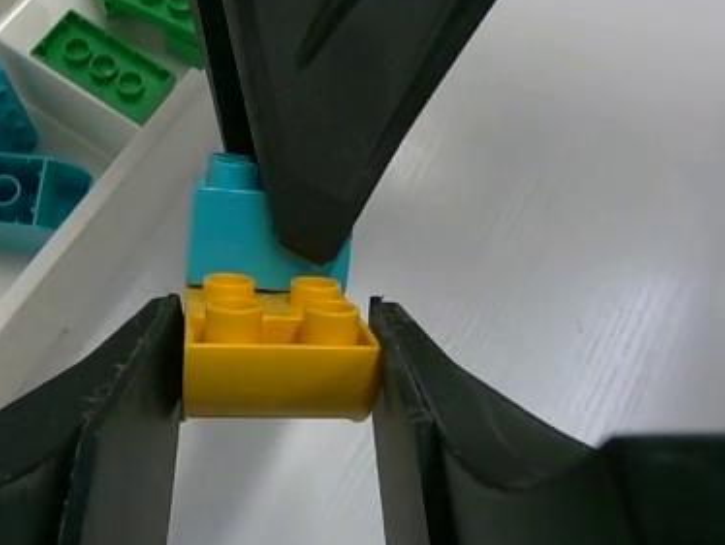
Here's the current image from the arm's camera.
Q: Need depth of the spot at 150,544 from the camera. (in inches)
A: around 4.4 inches
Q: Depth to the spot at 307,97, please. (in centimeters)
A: around 13.9 centimeters
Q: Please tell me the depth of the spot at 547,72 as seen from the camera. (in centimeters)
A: around 41.1 centimeters
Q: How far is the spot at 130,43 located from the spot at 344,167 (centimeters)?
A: around 27.3 centimeters
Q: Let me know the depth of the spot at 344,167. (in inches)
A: around 5.6 inches
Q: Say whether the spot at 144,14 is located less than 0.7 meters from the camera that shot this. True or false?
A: true
